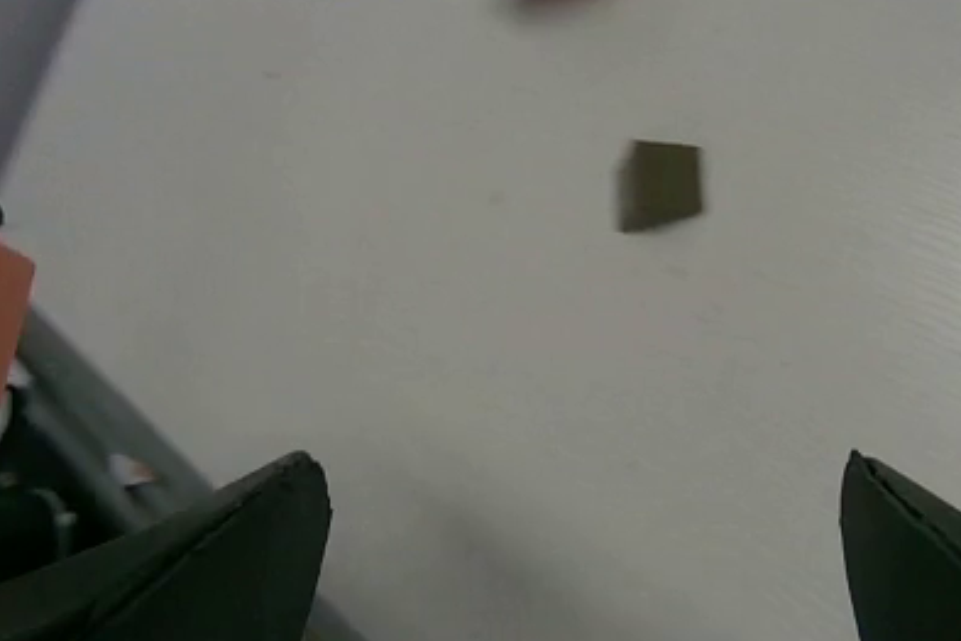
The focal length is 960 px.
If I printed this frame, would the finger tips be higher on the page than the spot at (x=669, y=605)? yes
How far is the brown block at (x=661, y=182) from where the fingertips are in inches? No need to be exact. 10 in
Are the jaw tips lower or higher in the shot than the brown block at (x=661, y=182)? lower
